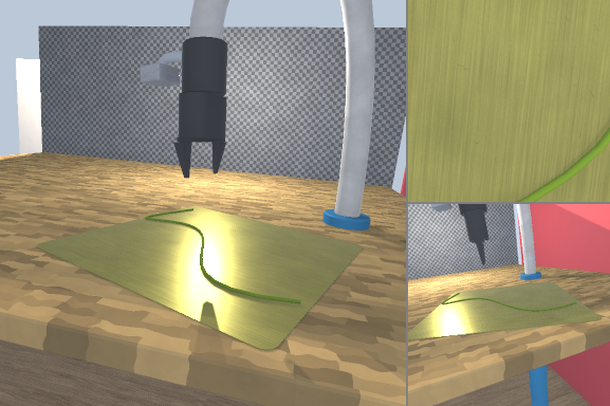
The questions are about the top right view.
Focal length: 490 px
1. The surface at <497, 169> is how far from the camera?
23.9 centimetres.
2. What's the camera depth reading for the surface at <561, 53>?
It's 23.0 centimetres away.
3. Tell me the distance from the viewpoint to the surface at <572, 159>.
That's 23.8 centimetres.
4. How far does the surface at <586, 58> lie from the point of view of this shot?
Looks like 23.1 centimetres.
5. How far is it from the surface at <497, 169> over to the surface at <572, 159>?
It comes to 3.7 centimetres.
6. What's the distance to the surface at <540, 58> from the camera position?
About 23.1 centimetres from the camera.
